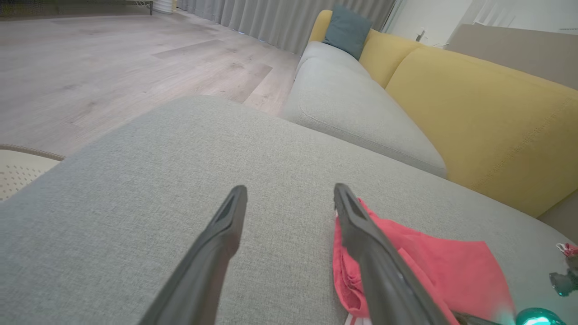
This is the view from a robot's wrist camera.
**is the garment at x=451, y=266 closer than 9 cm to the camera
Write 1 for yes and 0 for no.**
0

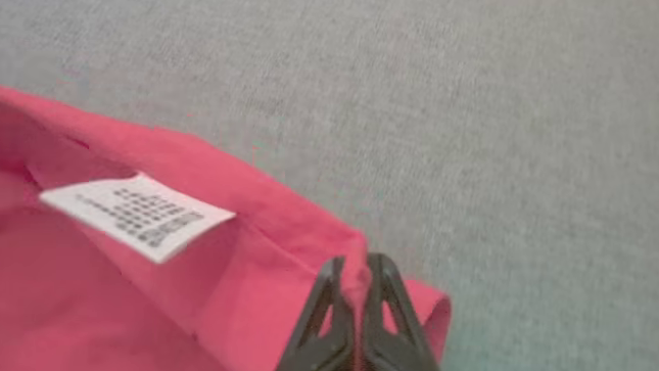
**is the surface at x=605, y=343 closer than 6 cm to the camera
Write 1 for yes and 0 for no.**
0

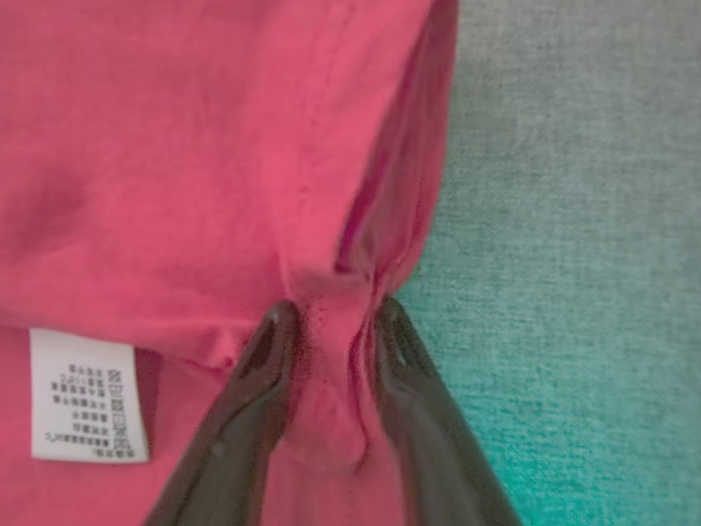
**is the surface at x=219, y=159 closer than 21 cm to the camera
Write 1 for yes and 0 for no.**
1

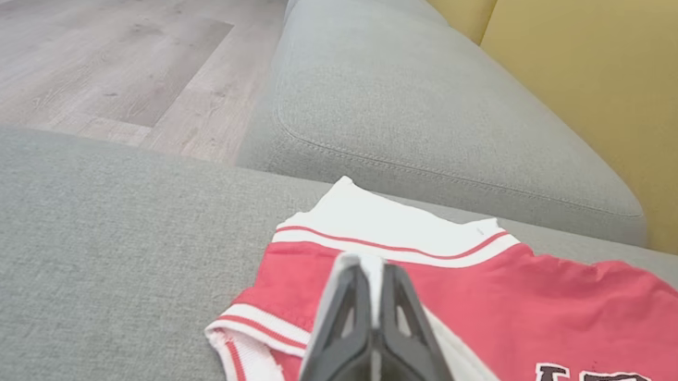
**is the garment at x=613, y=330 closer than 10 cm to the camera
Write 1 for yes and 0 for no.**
0

